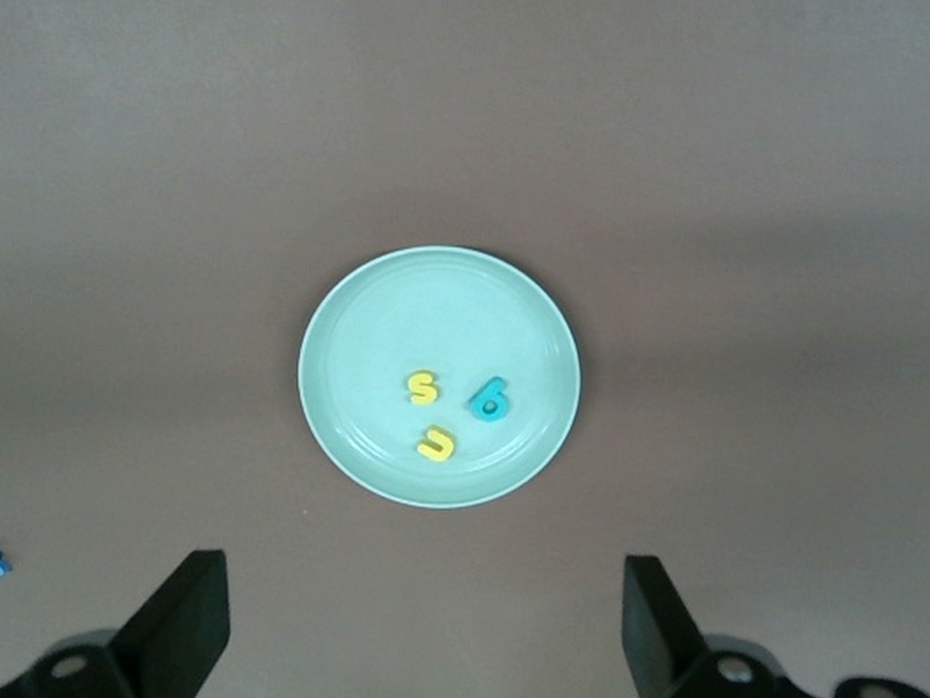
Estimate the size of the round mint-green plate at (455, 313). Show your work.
Real span ~ 19.8 cm
Edges: (299, 377), (579, 377)
Span in pixels = 579 - 299 = 280 px
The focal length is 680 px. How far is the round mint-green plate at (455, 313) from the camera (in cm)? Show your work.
Distance = focal length * real span / span in pixels = 680 * 19.8 / 280 = 48.1 cm
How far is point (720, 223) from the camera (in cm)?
46.5
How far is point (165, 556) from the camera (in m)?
0.56
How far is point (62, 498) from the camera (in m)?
0.54
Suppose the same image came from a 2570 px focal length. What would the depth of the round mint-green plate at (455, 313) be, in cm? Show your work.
Distance = focal length * real span / span in pixels = 2570 * 19.8 / 280 = 181.7 cm
